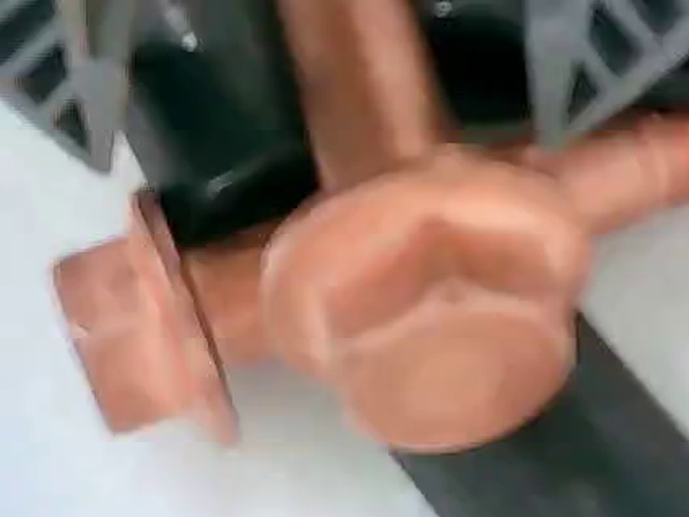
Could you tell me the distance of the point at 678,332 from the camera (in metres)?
0.145

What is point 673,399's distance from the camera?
0.495 feet

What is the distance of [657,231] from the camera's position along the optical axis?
0.449ft

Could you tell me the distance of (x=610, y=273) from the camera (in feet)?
0.457

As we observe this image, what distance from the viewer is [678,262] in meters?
0.140
